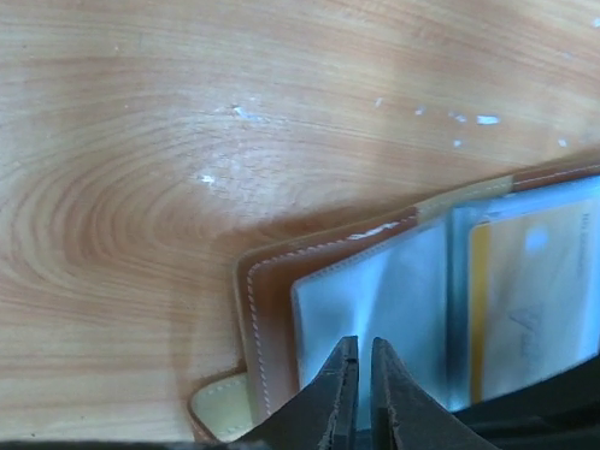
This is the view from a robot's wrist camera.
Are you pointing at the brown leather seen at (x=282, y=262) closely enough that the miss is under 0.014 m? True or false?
false

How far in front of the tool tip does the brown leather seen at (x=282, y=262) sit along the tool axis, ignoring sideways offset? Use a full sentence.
To be level with the brown leather seen at (x=282, y=262), the gripper must still advance 1.6 cm.

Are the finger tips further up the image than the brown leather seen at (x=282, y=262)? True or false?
False.

